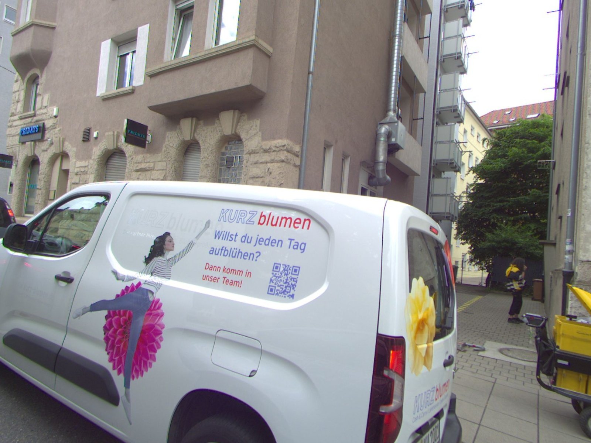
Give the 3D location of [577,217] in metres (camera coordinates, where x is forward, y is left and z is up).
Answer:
(5.32, -4.24, 0.05)

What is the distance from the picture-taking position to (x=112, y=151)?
1175 cm

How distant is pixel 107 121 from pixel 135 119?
1492 mm

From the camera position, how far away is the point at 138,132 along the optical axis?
10160 mm

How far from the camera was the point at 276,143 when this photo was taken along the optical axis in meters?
7.75

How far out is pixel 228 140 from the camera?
897 cm

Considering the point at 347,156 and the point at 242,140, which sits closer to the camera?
the point at 242,140

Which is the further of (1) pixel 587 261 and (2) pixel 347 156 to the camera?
(2) pixel 347 156

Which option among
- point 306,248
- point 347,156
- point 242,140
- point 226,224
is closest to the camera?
point 306,248

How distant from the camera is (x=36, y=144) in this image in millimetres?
14480

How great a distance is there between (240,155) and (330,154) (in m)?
2.27

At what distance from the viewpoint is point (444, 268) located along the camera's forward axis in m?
2.10

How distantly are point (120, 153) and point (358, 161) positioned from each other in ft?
24.3

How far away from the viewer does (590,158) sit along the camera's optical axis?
15.6ft

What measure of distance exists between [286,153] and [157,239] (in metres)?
5.62

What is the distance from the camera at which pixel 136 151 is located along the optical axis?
1076cm

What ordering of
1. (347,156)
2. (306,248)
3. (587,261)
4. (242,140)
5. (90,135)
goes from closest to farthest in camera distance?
(306,248) < (587,261) < (242,140) < (347,156) < (90,135)

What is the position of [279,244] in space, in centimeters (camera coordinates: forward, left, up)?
(172, 8, -10)

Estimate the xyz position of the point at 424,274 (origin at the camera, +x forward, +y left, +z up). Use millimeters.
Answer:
(1725, -621, -246)

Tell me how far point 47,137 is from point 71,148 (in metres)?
1.86

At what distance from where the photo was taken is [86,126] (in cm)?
1254

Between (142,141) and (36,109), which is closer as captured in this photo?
(142,141)

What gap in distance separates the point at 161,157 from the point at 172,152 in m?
0.46
